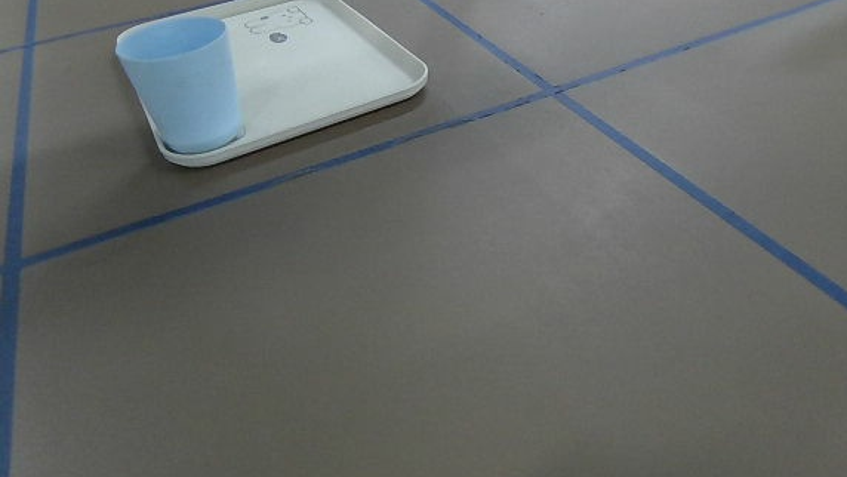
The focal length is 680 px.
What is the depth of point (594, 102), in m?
0.540
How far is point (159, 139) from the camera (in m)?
0.511
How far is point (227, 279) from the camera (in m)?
0.399
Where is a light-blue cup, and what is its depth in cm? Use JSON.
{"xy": [175, 61], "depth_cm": 45.9}
